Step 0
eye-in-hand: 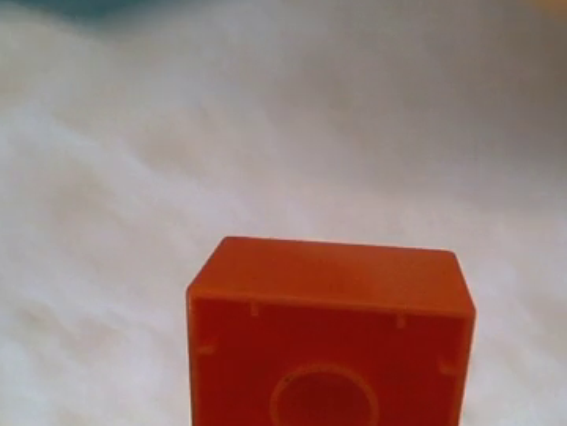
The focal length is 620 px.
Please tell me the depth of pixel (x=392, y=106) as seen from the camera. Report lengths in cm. Roughly 19.8 centimetres
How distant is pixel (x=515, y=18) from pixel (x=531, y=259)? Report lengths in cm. Roughly 7.3 centimetres
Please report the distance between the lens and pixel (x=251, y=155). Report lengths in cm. Roughly 21.5 centimetres
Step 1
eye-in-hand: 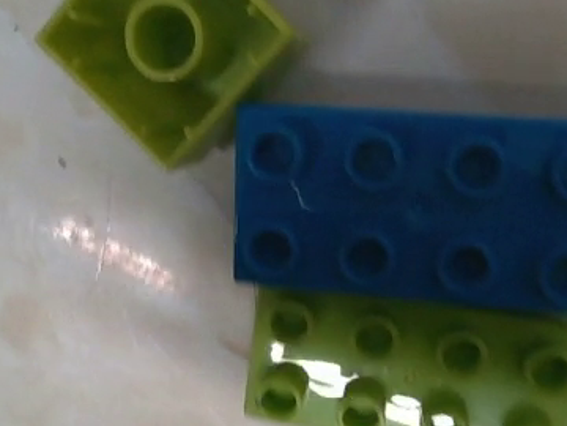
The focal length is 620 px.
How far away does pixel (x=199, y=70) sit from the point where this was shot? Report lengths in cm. Roughly 10.4 centimetres
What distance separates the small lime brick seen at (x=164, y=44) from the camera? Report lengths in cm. Roughly 10.8 centimetres
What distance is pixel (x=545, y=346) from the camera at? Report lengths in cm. Roughly 10.8 centimetres
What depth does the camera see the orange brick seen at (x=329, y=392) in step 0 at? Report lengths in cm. Roughly 5.9 centimetres
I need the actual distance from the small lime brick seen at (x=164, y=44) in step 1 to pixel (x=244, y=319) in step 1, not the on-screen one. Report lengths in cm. Roughly 5.8 centimetres
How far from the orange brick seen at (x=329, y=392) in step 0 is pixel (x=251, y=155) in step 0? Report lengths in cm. Roughly 16.0 centimetres
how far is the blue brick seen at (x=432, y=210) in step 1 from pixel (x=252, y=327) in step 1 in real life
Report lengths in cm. Roughly 5.1 centimetres
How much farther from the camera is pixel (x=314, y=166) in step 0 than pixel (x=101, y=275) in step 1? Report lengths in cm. 7.0 centimetres
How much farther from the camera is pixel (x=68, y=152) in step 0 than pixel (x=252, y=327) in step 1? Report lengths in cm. 10.9 centimetres
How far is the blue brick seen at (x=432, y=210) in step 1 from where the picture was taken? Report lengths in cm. Roughly 10.0 centimetres
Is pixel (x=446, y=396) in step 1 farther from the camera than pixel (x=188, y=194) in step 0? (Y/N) N
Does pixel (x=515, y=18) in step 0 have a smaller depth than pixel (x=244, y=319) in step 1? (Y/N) N
